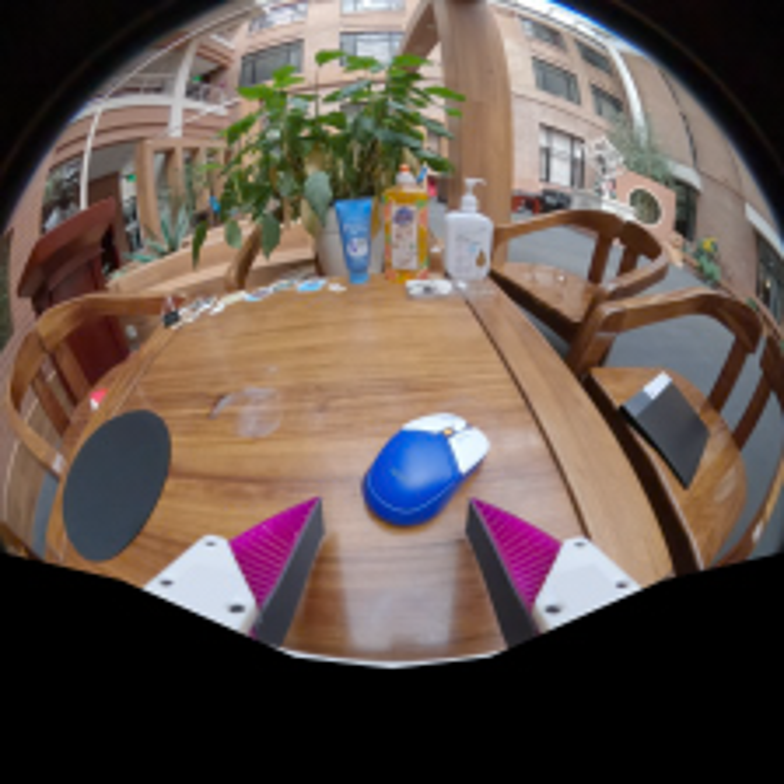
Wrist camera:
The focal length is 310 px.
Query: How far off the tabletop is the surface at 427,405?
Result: 0.0 cm
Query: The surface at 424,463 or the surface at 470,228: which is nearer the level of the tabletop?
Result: the surface at 424,463
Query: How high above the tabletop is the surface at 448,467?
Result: 3.3 cm
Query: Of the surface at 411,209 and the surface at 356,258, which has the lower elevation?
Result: the surface at 356,258
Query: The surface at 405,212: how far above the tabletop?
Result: 12.9 cm
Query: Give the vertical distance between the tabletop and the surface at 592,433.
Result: 0.0 cm
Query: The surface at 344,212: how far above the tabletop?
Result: 13.4 cm
